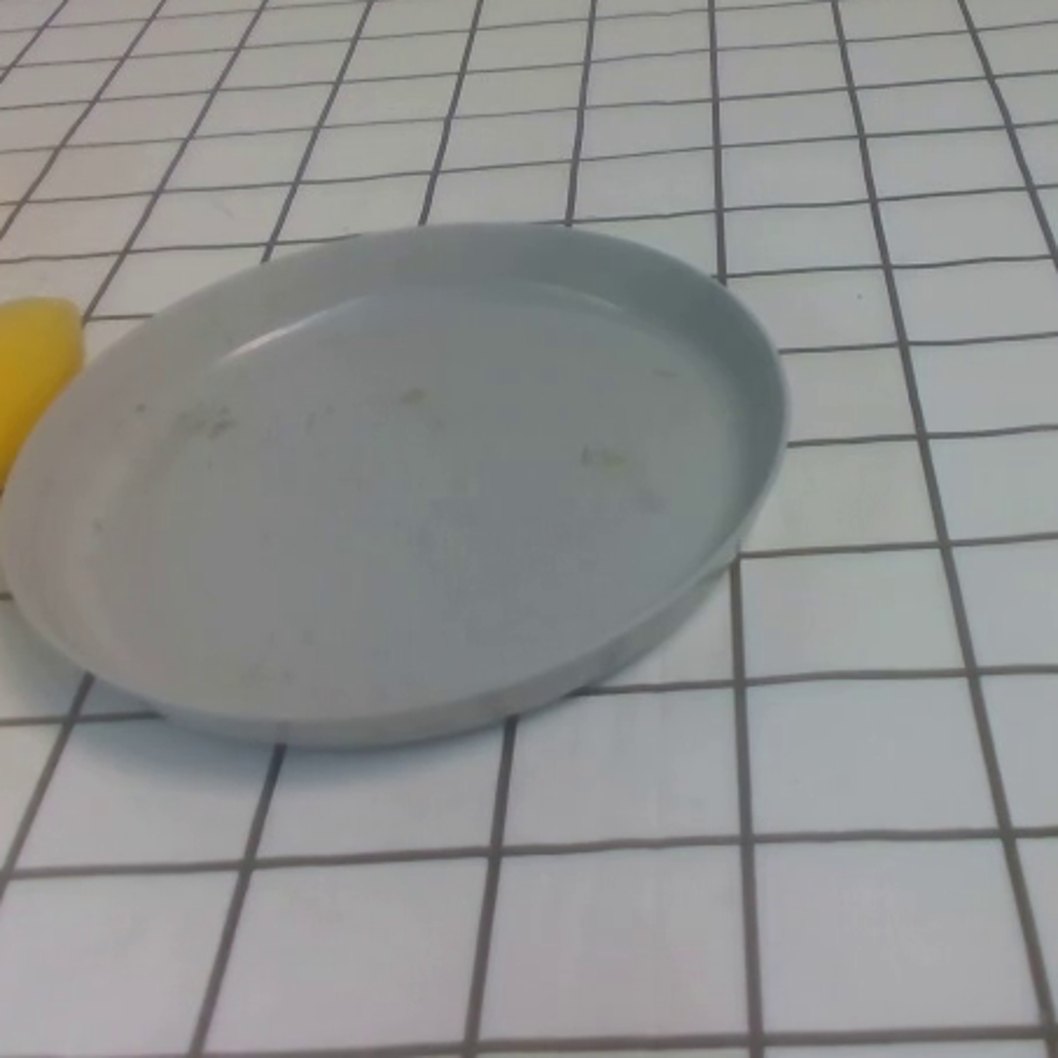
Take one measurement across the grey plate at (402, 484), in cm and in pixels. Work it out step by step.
Real size: about 17.7 cm
Edges: (5, 565), (786, 409)
Size in the image = sqrt((786 - 5)^2 + (565 - 409)^2) = 796 px
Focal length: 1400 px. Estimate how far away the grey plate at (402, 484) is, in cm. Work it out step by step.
Depth = focal length * real size / size in the image = 1400 * 17.7 / 796 = 31.1 cm
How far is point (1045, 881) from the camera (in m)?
0.245
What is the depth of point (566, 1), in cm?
55.6
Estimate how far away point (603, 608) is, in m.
0.298
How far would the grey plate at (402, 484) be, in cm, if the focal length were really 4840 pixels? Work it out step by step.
Depth = focal length * real size / size in the image = 4840 * 17.7 / 796 = 107.6 cm
